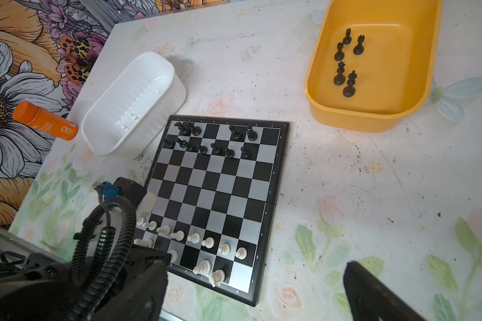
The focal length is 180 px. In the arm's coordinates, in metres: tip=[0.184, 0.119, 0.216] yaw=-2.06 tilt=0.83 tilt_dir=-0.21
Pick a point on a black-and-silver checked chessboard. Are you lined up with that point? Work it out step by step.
Black-and-silver checked chessboard: pixel (216, 193)
Going straight down, the gripper lands at: (291, 244)
Gap right in the image ≈ -0.129 m
Gap up in the image ≈ 0.081 m
Image right, in the arm's axes = (cos(yaw), sin(yaw)) = (cos(-2.06), sin(-2.06)) = (-0.470, -0.883)
Image up, in the arm's axes = (-sin(yaw), cos(yaw)) = (0.883, -0.470)
Move = gap right × image right + gap up × image up = -0.129 × (-0.470, -0.883) + 0.081 × (0.883, -0.470) = (0.132, 0.076) m
Goal = tip + move = (0.184, 0.119) + (0.132, 0.076) = (0.316, 0.195) m
Length of the move = √(0.132² + 0.076²) = 0.152 m
Lined up (within 0.02 m)? 0.152 ≥ 0.02, so no
